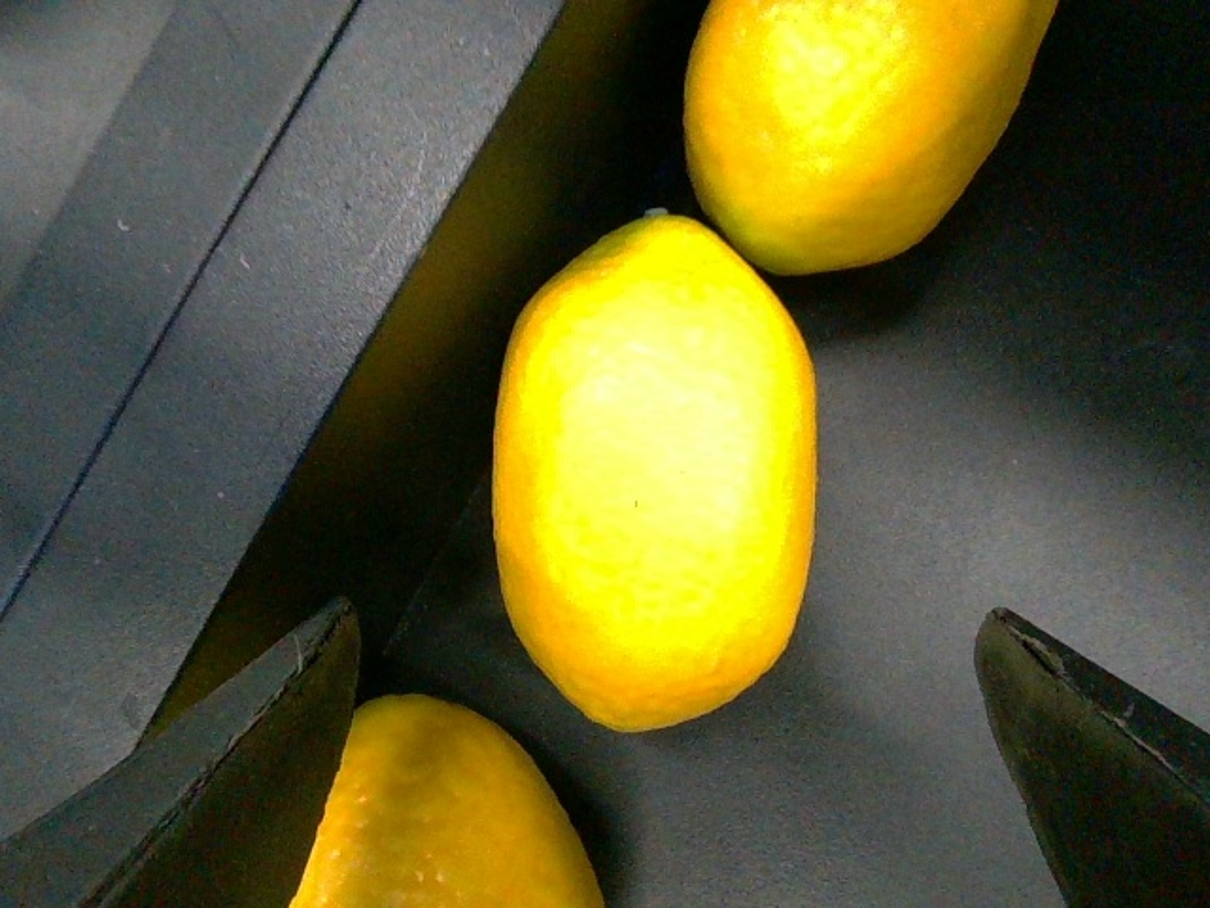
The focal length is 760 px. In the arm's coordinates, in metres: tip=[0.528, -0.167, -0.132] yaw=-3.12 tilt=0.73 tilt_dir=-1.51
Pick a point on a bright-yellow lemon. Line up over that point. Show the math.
Bright-yellow lemon: pixel (653, 475)
Spot straight below the gripper: (664, 632)
Gap right in the image ≈ -0.002 m
Gap up in the image ≈ 0.021 m
Image right, in the arm's axes = (cos(yaw), sin(yaw)) = (cos(-3.12), sin(-3.12)) = (-1.000, -0.022)
Image up, in the arm's axes = (-sin(yaw), cos(yaw)) = (0.022, -1.000)
Move = gap right * image right + gap up * image up = -0.002 * (-1.000, -0.022) + 0.021 * (0.022, -1.000) = (0.002, -0.021) m
Goal = tip + move = (0.528, -0.167) + (0.002, -0.021) = (0.530, -0.188) m
Distance to move = sqrt(0.002^2 + (-0.021)^2) = 0.021 m
Lined up to begin with (within 0.02 m)? 0.021 >= 0.02, so no
